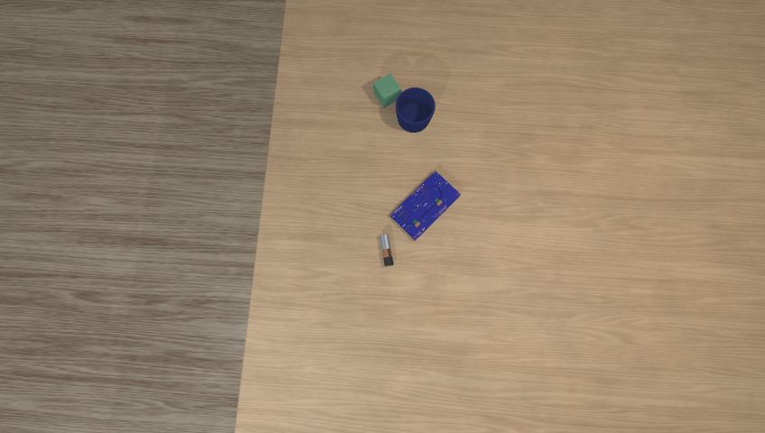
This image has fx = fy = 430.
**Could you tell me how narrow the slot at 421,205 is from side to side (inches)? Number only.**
1.1

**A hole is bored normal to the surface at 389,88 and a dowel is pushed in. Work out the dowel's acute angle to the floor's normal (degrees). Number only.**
1

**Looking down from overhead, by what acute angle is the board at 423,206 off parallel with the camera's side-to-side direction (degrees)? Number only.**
45

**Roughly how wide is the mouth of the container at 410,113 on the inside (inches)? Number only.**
2.3

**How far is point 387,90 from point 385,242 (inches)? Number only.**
9.8

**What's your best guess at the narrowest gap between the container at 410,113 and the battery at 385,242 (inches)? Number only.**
7.0

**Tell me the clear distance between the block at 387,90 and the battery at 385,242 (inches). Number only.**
8.6

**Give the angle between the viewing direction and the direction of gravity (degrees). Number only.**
12

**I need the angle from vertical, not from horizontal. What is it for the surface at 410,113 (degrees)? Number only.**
90

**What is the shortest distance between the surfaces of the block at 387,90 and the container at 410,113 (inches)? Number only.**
0.4

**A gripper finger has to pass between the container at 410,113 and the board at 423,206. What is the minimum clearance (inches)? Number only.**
2.9

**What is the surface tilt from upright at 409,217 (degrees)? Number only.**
89

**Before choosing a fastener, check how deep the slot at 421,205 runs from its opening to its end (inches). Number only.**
0.2

